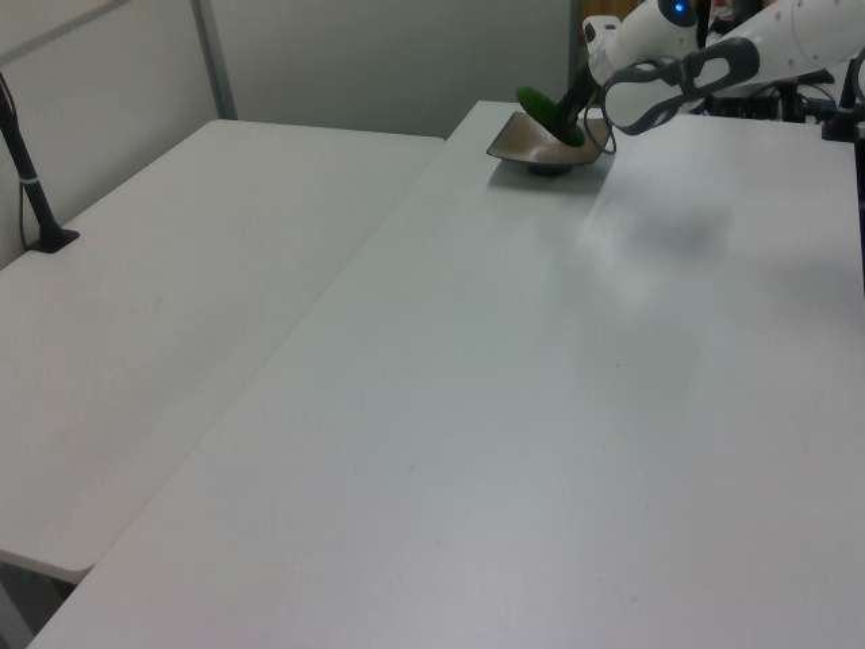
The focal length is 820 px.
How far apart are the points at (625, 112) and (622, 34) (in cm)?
14.8
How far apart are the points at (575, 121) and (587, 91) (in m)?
0.057
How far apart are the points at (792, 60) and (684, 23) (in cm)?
21.1
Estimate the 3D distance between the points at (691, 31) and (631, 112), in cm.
15.6
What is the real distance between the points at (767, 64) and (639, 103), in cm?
18.9
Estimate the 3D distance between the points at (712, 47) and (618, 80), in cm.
15.8
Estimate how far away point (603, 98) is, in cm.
142.9
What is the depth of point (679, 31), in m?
1.244
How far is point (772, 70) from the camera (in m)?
1.109
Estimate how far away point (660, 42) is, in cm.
126.6
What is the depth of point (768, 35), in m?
1.089
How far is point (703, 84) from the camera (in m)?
1.155
